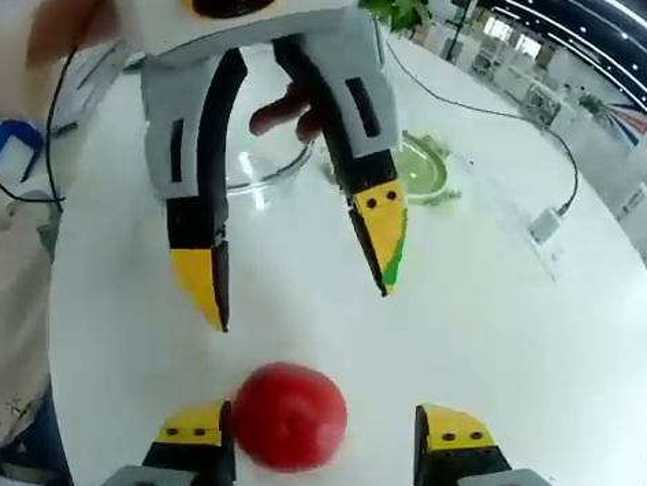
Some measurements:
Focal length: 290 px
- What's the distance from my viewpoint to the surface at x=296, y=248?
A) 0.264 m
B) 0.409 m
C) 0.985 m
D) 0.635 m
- A) 0.264 m
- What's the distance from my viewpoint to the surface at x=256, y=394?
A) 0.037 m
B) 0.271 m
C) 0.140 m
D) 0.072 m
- C) 0.140 m
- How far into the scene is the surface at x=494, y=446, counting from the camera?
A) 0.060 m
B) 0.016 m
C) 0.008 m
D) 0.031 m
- A) 0.060 m
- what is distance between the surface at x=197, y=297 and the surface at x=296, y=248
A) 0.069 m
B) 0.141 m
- B) 0.141 m
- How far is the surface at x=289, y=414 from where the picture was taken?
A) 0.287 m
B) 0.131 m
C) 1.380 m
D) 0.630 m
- B) 0.131 m
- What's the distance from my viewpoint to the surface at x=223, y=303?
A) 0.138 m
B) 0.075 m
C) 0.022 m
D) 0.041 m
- A) 0.138 m
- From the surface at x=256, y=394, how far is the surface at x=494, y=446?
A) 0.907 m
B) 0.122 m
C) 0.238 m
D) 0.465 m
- B) 0.122 m
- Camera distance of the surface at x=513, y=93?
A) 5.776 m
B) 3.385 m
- B) 3.385 m
